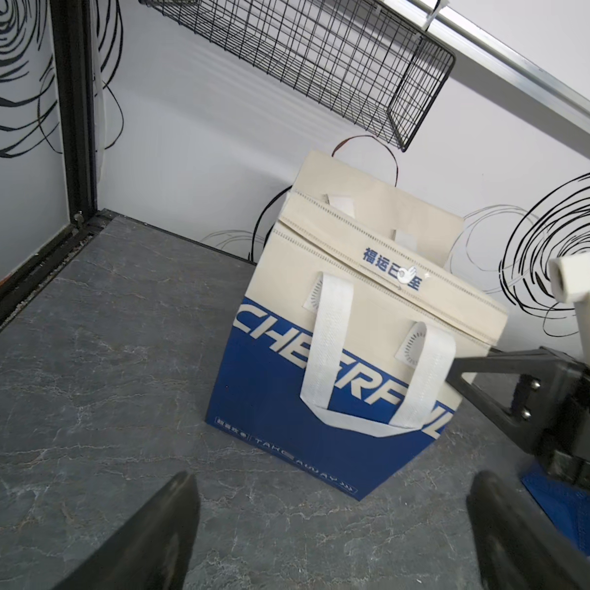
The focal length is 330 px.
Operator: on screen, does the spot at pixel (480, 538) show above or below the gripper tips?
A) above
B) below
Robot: B
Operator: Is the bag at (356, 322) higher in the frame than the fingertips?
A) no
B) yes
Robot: B
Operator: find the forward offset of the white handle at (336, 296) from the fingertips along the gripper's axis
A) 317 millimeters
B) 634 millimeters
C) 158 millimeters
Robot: C
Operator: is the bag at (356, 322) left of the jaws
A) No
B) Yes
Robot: A
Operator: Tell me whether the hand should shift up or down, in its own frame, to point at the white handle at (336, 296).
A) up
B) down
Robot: B
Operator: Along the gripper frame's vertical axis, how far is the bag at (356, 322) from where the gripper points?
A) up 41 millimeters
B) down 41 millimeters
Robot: B
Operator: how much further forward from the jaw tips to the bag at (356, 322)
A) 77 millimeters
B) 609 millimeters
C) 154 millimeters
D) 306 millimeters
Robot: C
